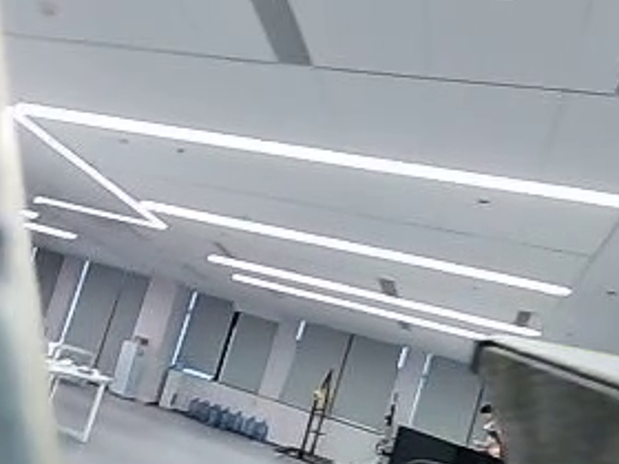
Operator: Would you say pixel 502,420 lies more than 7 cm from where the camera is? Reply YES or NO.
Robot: YES
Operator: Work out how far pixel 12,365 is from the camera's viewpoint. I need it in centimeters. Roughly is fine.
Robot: approx. 5 cm
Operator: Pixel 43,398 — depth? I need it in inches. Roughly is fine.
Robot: approx. 2 in
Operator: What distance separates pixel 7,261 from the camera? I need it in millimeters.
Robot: approx. 47 mm
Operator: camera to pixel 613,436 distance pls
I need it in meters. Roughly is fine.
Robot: approx. 0.07 m
